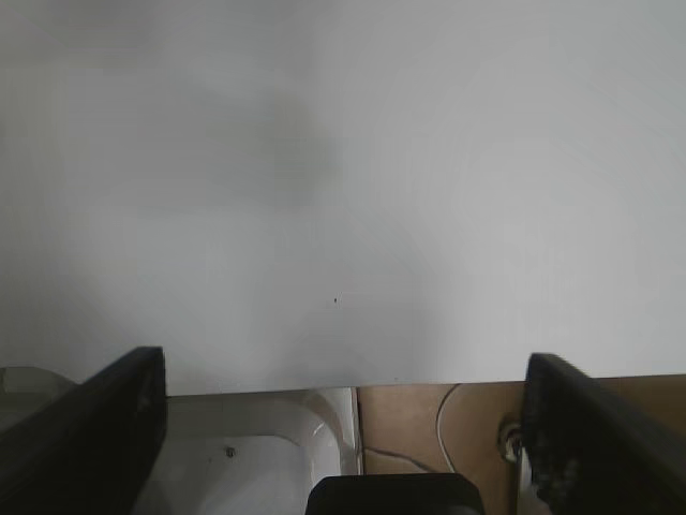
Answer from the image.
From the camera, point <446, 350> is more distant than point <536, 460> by 8.1 inches.
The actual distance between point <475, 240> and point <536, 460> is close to 7.9 inches.
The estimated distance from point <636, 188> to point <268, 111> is 8.0 inches.
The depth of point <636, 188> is 11.8 inches.
